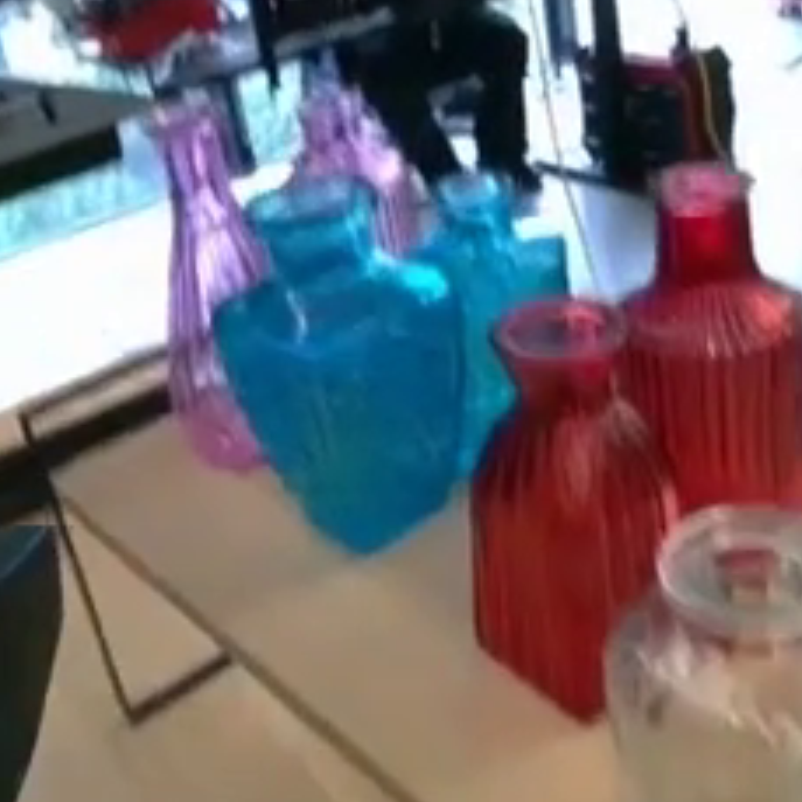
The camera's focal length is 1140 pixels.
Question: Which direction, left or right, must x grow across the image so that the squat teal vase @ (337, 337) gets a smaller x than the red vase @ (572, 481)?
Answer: Right.

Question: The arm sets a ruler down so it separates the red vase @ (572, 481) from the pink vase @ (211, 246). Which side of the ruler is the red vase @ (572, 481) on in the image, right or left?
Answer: Right.

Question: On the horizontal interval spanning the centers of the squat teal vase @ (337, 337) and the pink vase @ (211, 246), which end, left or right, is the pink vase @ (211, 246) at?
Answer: Left.

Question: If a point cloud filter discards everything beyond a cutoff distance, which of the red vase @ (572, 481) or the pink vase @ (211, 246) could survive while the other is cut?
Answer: The red vase.

